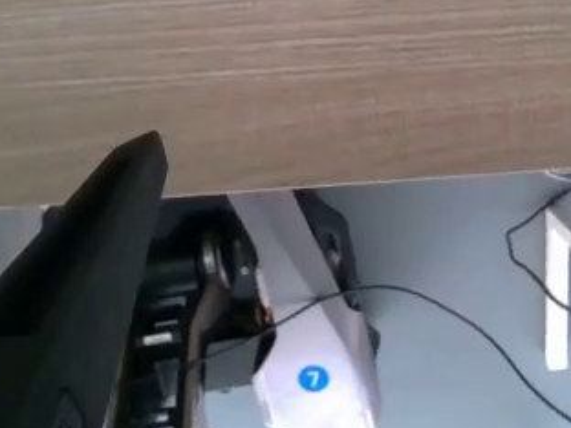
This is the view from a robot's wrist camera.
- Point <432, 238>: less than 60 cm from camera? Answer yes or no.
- no
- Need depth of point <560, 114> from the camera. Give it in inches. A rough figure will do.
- 12 in from the camera.
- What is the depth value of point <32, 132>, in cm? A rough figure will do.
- Maybe 32 cm.
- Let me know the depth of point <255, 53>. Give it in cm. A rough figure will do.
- It's 30 cm away.
